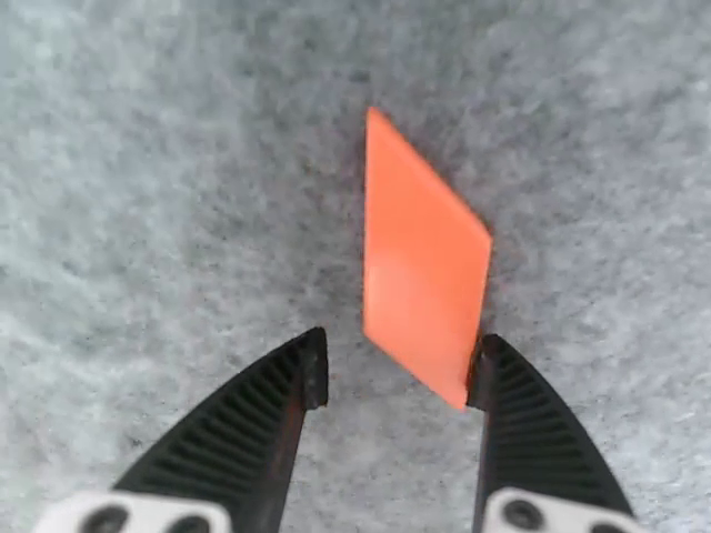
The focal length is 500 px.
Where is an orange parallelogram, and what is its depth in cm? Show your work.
Position in the image: (428, 247)
Edge pixels: (364, 257), (488, 259)
Size in pixels = √((488 - 364)² + (259 - 257)²) = 124 px
Real size ≈ 2.7 cm
Distance = focal length × real size / size in pixels = 500 × 2.7 / 124 = 10.9 cm
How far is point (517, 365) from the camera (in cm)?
10.9
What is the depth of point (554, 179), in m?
0.10
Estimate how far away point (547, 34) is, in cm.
9.1
